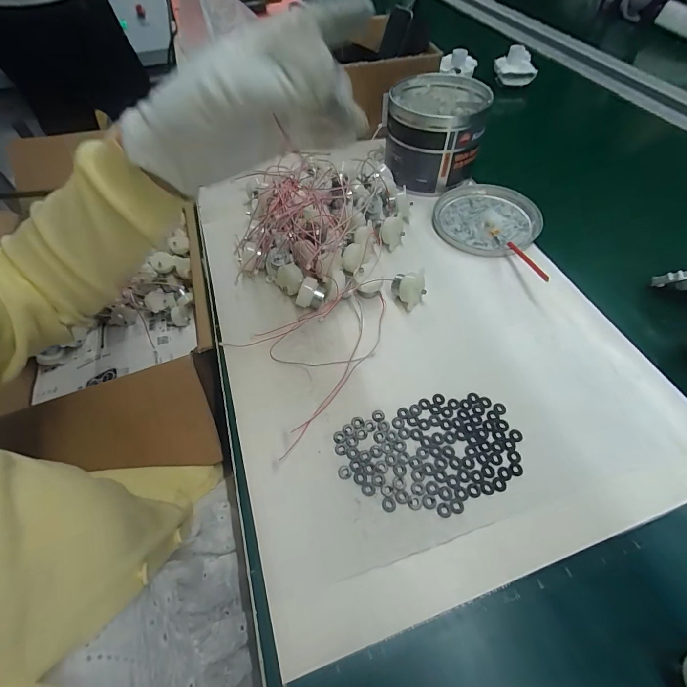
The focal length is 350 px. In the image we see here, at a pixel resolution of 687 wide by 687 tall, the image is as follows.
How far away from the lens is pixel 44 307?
29.0cm

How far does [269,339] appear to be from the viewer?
0.347 m

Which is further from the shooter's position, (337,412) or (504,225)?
(504,225)

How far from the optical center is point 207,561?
12.38 inches

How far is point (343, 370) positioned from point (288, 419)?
68 millimetres

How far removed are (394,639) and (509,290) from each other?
0.328 m

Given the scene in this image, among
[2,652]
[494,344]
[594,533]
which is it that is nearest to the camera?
[2,652]

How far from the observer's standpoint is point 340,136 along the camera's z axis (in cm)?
25.9

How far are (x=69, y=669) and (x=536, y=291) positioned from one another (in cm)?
45.1

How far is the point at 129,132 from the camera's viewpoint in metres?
0.223

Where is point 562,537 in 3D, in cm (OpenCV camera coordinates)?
(15.7, 13.9, 25.1)

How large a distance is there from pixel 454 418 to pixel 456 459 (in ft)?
0.117

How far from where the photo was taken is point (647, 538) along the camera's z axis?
0.250 metres

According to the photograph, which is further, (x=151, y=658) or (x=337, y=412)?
(x=337, y=412)

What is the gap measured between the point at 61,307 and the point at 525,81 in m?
0.832

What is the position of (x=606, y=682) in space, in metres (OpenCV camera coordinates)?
(0.157, 0.202, 0.209)

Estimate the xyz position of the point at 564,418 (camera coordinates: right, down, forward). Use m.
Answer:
(0.192, 0.066, 0.305)

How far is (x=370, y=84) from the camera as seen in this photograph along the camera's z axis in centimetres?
51.1

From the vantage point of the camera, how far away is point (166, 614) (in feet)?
0.783

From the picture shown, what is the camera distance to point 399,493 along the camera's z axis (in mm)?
270

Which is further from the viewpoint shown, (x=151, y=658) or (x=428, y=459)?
(x=428, y=459)

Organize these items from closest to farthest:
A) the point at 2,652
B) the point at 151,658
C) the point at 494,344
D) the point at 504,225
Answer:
the point at 2,652 → the point at 151,658 → the point at 494,344 → the point at 504,225

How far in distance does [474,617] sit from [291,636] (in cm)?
11.9
